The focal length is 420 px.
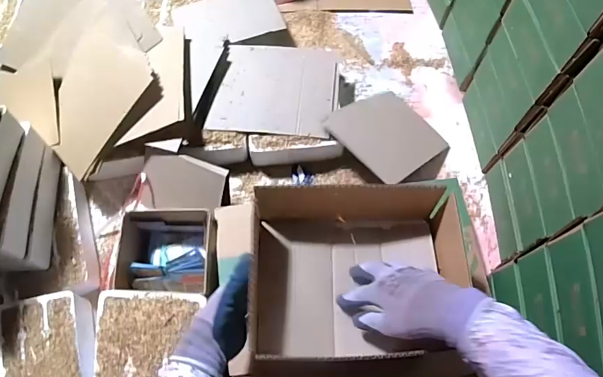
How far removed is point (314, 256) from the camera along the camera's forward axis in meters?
0.559

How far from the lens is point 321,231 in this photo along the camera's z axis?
581 millimetres

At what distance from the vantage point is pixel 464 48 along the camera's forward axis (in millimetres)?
892

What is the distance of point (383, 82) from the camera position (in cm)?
94.3

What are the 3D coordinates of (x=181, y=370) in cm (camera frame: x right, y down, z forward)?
(-13.8, 20.0, 42.5)

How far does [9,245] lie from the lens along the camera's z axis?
1.912ft

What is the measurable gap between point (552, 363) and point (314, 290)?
0.310 meters

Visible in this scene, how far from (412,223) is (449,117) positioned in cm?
43.0

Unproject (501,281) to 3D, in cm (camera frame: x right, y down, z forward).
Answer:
(33.4, 15.3, 63.5)

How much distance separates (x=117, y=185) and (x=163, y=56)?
0.285 metres

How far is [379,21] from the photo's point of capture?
1029 mm

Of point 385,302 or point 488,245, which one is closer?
point 385,302

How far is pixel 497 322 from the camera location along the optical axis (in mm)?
347

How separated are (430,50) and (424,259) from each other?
0.650 metres

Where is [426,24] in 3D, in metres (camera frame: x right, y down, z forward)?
(0.328, -0.450, 1.042)

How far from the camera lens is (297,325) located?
50.8cm

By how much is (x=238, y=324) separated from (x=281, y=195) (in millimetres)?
167

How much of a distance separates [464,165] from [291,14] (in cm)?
57.6

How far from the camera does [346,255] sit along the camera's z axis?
56.9 centimetres
